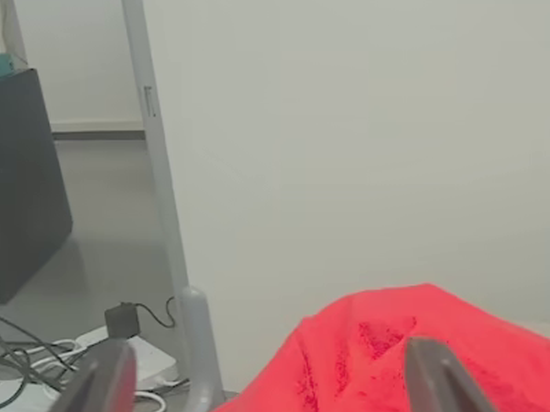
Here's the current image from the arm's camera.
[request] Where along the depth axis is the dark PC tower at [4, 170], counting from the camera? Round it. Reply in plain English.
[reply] Roughly 55 inches.
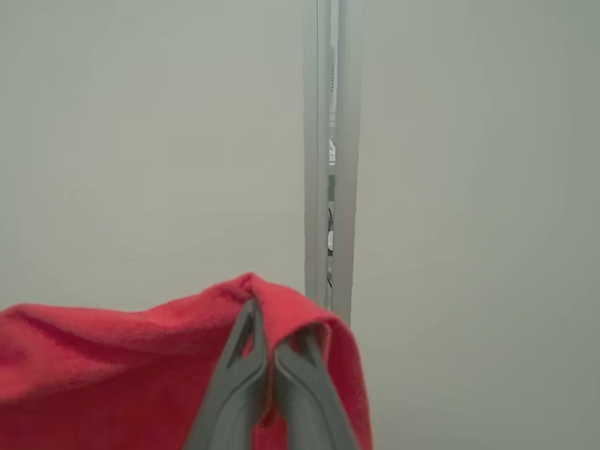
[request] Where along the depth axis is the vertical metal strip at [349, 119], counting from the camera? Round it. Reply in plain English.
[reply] Roughly 22 inches.
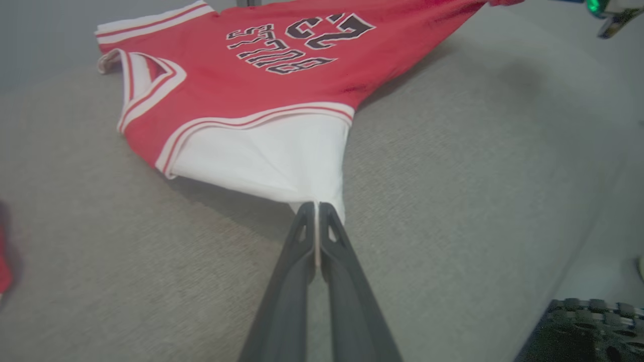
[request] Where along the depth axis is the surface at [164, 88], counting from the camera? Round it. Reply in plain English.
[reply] Roughly 8 inches.
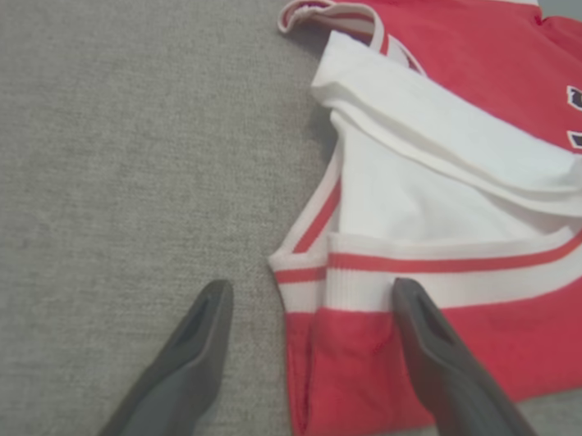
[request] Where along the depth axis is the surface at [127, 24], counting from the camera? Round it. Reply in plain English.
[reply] Roughly 7 inches.
